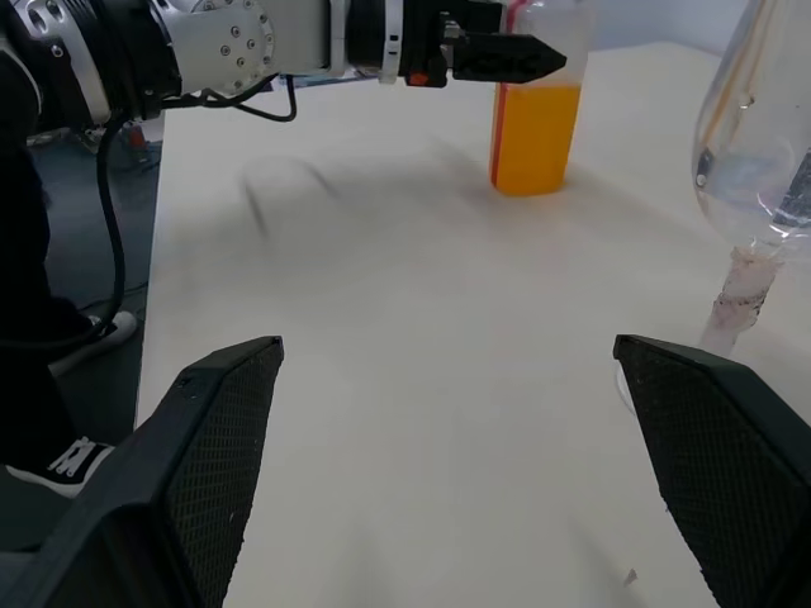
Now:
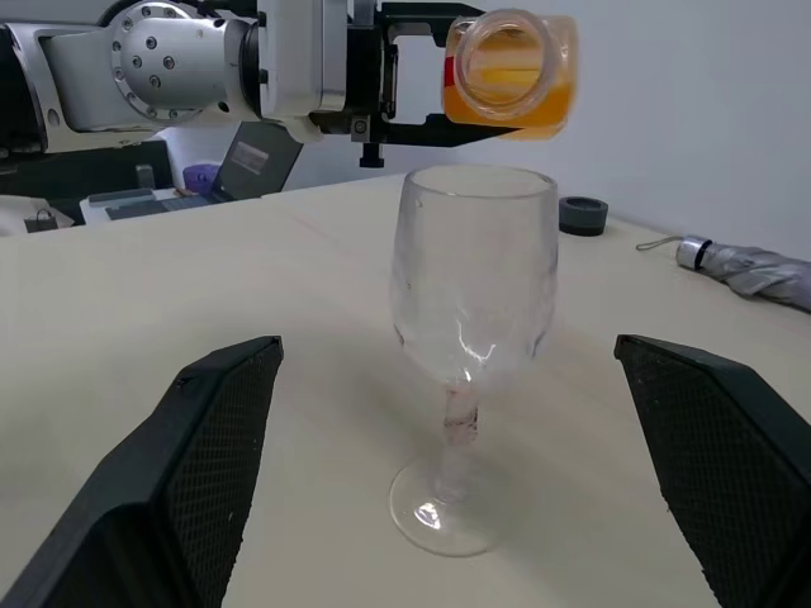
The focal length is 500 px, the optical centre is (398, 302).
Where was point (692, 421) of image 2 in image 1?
on the gripper
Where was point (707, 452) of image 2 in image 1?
on the gripper
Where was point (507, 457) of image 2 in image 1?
[749, 361]
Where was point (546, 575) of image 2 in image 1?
hidden
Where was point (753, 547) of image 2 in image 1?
on the gripper
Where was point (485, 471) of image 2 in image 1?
hidden
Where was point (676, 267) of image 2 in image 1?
out of view
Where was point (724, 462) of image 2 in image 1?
on the gripper
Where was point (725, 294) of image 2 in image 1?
out of view
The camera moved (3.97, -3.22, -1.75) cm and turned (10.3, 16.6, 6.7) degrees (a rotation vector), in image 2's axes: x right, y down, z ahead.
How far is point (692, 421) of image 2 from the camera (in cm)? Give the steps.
In image 1: it moves with the camera, so can't triangulate
Estimated depth: about 7.8 cm
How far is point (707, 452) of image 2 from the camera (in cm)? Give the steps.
In image 1: it moves with the camera, so can't triangulate
Estimated depth: about 7.4 cm
